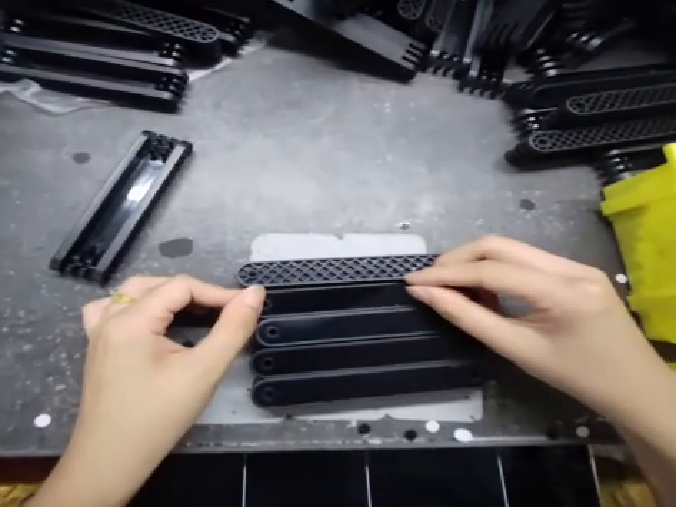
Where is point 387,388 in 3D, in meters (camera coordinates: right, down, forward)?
(0.026, 0.100, 0.273)

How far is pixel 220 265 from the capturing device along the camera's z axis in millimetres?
298

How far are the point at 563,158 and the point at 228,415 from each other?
33.5 cm

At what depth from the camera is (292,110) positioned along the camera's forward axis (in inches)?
13.01

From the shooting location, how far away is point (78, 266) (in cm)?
27.0

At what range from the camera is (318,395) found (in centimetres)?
26.4

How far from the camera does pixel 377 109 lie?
34.4 centimetres

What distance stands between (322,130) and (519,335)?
22.3cm

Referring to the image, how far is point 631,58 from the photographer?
0.365 meters

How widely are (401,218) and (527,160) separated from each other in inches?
4.76

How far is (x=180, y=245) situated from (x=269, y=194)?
76mm

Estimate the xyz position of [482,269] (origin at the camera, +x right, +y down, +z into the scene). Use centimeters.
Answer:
(7.2, 0.9, 23.9)

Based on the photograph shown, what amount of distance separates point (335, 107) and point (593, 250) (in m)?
0.236

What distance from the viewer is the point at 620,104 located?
317mm

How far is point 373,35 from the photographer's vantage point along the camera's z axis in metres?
0.323

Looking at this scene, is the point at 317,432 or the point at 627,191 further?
the point at 627,191

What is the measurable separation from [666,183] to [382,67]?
0.227 meters

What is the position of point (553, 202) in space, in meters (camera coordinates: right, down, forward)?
(0.160, -0.052, 0.349)

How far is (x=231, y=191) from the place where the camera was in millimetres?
310
